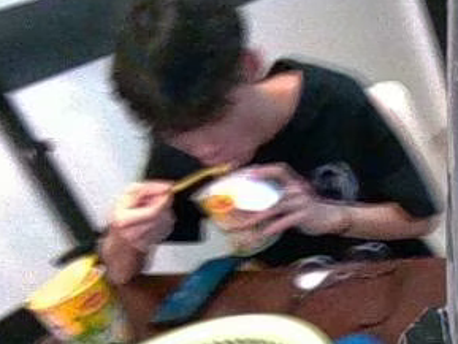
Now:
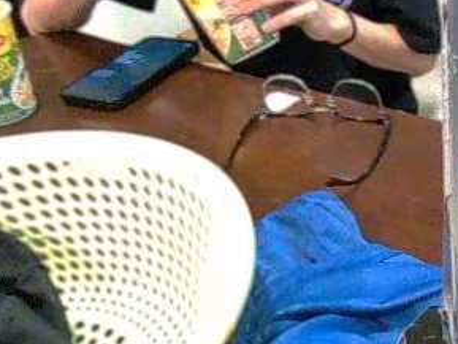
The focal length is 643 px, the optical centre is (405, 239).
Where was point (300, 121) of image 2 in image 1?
[330, 291]
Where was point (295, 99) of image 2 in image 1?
[323, 274]
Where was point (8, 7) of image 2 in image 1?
[102, 270]
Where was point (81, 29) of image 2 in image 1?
[149, 271]
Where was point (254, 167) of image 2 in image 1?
hidden
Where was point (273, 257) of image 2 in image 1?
out of view
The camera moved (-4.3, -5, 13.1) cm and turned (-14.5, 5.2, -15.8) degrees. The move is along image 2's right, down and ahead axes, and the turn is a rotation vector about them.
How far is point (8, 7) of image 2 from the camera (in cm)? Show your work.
In image 1: (102, 270)
Lens distortion: small
Without the rotation = (102, 270) rotated by (14.5, -5.2, 15.8) degrees = (41, 4)
Parallax in x = 41 - 8 = 33 px
Pixels from centre = 41 - 405 = -364 px
Depth = (focal length * move right - pixels from centre * move ahead) / parallax = (643 * (-4.3) - (-364) * 13.1) / 33 = (-2764.9 - (-4768.4)) / 33 = 2003.5 / 33 = 60.7 cm
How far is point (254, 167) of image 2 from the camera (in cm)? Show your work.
In image 1: hidden, so can't triangulate
Depth ~ 54.4 cm
